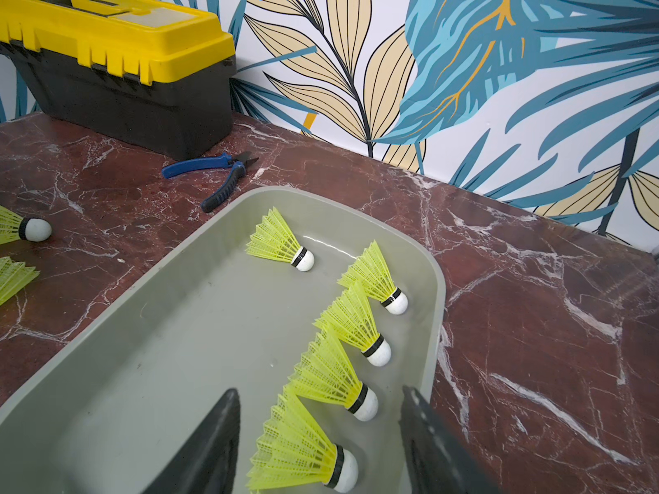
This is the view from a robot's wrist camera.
To grasp the storage box at (144, 341), the jaws have to slide left.
The range from the camera to the storage box at (144, 341) is 266 mm.
